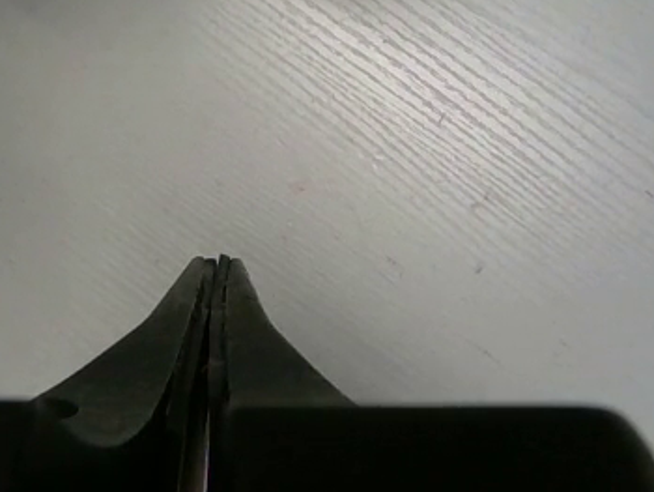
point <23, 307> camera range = 0.312 m
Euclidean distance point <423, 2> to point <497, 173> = 0.073 m
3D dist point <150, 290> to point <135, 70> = 0.094 m
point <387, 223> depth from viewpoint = 0.296 m
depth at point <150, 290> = 0.306 m
